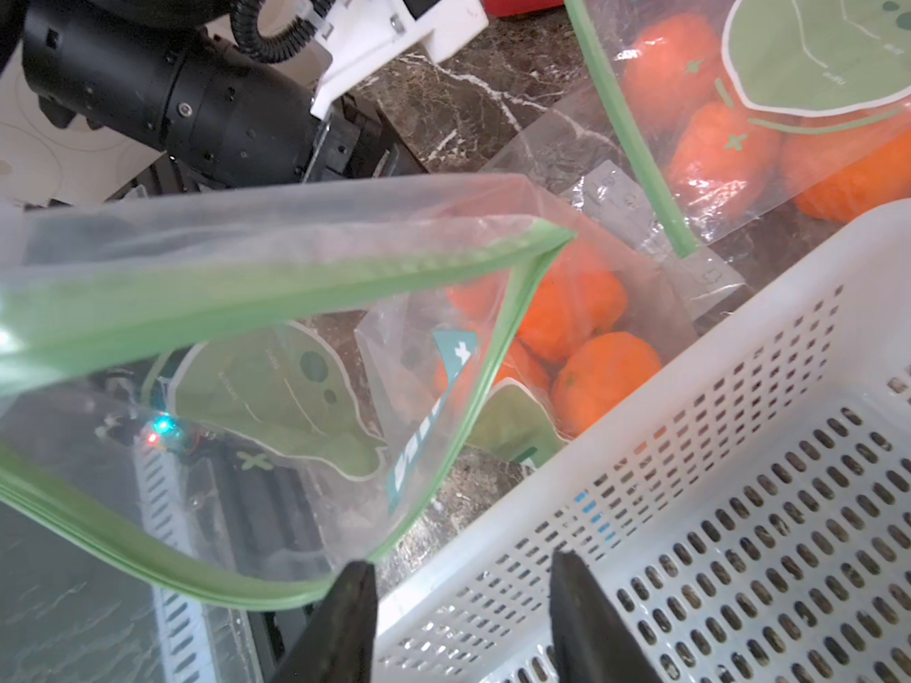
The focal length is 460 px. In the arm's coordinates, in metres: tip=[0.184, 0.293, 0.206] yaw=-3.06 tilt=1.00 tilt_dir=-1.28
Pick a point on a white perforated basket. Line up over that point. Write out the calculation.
White perforated basket: pixel (839, 511)
Where the gripper would land: (571, 585)
Offset right in the picture: about 0.138 m
Offset up in the picture: about 0.031 m
Picture right, in the arm's axes = (cos(yaw), sin(yaw)) = (cos(-3.06), sin(-3.06)) = (-0.997, -0.082)
Picture up, in the arm's axes = (-sin(yaw), cos(yaw)) = (0.082, -0.997)
Move = offset right * picture right + offset up * picture up = 0.138 * (-0.997, -0.082) + 0.031 * (0.082, -0.997) = (-0.135, -0.042) m
Target = tip + move = (0.184, 0.293) + (-0.135, -0.042) = (0.049, 0.251) m
Length of the move = sqrt((-0.135)^2 + (-0.042)^2) = 0.141 m
Lined up before the move (within 0.02 m)? 0.141 >= 0.02, so no
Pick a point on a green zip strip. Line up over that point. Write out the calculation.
Green zip strip: pixel (597, 62)
Where the gripper would land: (571, 585)
Offset right in the picture: about 0.058 m
Offset up in the picture: about 0.296 m
Picture right, in the arm's axes = (cos(yaw), sin(yaw)) = (cos(-3.06), sin(-3.06)) = (-0.997, -0.082)
Picture up, in the arm's axes = (-sin(yaw), cos(yaw)) = (0.082, -0.997)
Move = offset right * picture right + offset up * picture up = 0.058 * (-0.997, -0.082) + 0.296 * (0.082, -0.997) = (-0.034, -0.300) m
Target = tip + move = (0.184, 0.293) + (-0.034, -0.300) = (0.150, -0.007) m
Length of the move = sqrt((-0.034)^2 + (-0.300)^2) = 0.302 m
Lined up before the move (within 0.02 m)? 0.302 >= 0.02, so no
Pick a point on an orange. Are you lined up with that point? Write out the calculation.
Orange: pixel (893, 173)
Where the gripper would land: (571, 585)
Offset right in the picture: about 0.190 m
Offset up in the picture: about 0.175 m
Picture right, in the arm's axes = (cos(yaw), sin(yaw)) = (cos(-3.06), sin(-3.06)) = (-0.997, -0.082)
Picture up, in the arm's axes = (-sin(yaw), cos(yaw)) = (0.082, -0.997)
Move = offset right * picture right + offset up * picture up = 0.190 * (-0.997, -0.082) + 0.175 * (0.082, -0.997) = (-0.175, -0.190) m
Target = tip + move = (0.184, 0.293) + (-0.175, -0.190) = (0.009, 0.103) m
Length of the move = sqrt((-0.175)^2 + (-0.190)^2) = 0.258 m
Lined up (within 0.02 m)? 0.258 >= 0.02, so no
